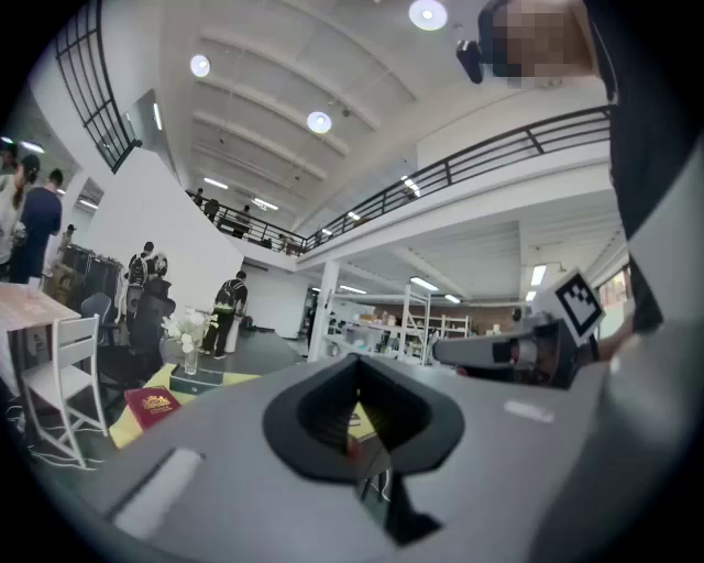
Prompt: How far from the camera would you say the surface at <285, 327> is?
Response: about 20.3 ft

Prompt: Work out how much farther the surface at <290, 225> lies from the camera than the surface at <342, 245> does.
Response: about 16.3 ft

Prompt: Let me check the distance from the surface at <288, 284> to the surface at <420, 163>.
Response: about 19.6 ft

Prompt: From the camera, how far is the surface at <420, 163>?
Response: about 8.8 ft

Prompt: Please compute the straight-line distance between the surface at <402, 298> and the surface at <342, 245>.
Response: about 6.1 ft

